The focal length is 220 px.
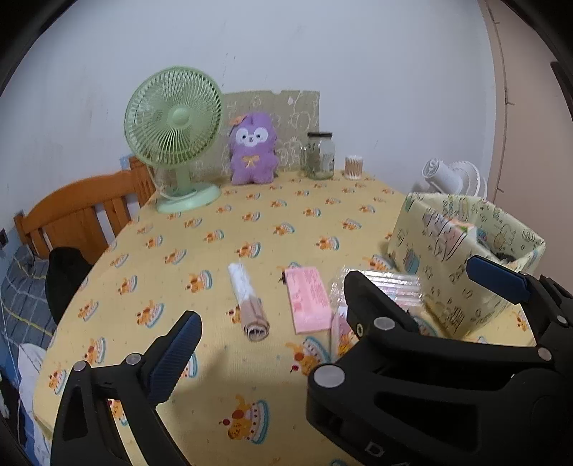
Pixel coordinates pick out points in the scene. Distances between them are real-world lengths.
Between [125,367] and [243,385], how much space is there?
4.65 inches

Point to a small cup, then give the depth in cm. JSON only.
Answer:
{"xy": [354, 167], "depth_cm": 61.2}

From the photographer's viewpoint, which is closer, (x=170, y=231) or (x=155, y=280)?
(x=155, y=280)

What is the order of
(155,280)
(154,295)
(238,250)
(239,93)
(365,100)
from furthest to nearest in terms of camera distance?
(365,100) → (239,93) → (238,250) → (155,280) → (154,295)

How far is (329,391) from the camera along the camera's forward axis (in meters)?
0.044

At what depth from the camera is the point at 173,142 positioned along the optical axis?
1.139 ft

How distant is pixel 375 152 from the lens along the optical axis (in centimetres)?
72.0

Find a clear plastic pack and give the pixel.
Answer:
(394, 286)

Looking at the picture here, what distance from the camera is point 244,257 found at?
307mm

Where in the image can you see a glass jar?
(319,155)

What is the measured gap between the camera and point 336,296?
0.226 metres

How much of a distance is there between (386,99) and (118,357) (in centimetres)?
96.4

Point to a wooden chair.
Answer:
(82,218)

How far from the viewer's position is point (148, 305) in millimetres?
224

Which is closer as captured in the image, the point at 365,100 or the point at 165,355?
the point at 165,355

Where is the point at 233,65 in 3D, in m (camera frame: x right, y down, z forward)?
(-0.168, -0.563, 0.479)

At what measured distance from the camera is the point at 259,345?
18.8 centimetres

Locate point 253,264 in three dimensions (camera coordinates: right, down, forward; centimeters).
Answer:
(-4.8, 1.9, 29.2)

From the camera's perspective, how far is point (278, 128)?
24.57 inches

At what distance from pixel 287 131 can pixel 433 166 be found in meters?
0.535

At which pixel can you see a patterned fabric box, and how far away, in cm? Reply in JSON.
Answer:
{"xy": [462, 258], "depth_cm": 15.3}

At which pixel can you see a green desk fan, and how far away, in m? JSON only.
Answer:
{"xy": [176, 136], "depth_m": 0.343}

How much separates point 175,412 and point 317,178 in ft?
2.058
